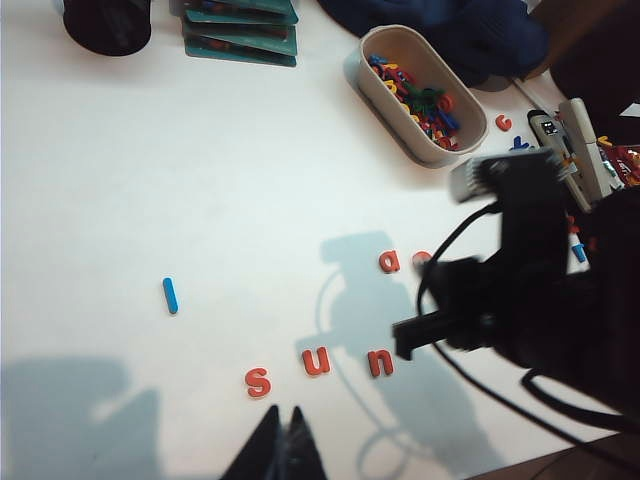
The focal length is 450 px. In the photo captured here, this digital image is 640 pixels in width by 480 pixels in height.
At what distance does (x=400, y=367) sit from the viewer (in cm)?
45.2

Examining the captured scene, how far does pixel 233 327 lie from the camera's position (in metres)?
0.409

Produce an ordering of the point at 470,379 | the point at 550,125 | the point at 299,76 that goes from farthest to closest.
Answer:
1. the point at 550,125
2. the point at 299,76
3. the point at 470,379

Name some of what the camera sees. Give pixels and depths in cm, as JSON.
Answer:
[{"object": "table", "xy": [199, 180], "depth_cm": 45.3}]

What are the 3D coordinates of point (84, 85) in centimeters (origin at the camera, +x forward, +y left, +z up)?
(45.0, 24.0, 15.3)

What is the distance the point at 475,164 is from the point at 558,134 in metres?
0.473

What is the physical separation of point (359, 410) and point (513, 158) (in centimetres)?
26.9

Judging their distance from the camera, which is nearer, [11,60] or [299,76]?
[11,60]

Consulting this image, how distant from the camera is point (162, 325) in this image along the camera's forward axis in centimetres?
38.9

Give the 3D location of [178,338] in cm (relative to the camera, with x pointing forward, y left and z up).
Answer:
(38.9, 12.8, -8.3)

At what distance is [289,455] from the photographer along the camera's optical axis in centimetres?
8.3

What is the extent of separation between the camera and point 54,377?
1.139 ft

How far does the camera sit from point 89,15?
0.451 m

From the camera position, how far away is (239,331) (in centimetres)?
40.9

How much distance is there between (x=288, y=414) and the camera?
1.303ft

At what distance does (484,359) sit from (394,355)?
10.8 cm

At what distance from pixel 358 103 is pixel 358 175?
10.6 centimetres

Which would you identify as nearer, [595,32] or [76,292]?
[76,292]
